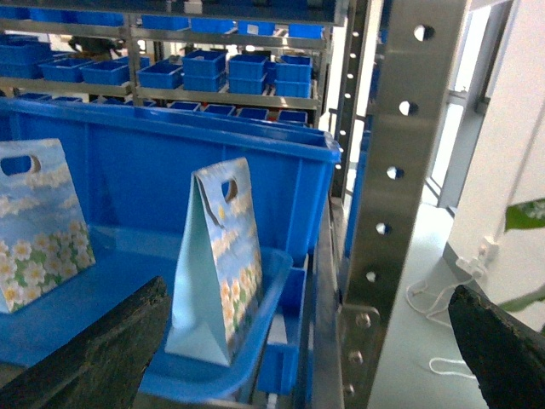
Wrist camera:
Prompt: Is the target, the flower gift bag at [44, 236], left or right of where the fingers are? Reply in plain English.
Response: To reach the flower gift bag at [44, 236], the hand has to go left.

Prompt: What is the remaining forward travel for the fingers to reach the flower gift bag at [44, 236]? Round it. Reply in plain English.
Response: In the pointing direction, the distance still to close between the jaws and the flower gift bag at [44, 236] is 0.21 m.

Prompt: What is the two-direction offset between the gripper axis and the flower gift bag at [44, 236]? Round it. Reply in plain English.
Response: The in-plane displacement from the gripper axis to the flower gift bag at [44, 236] amounts to 0.25 m left and 0.13 m down.

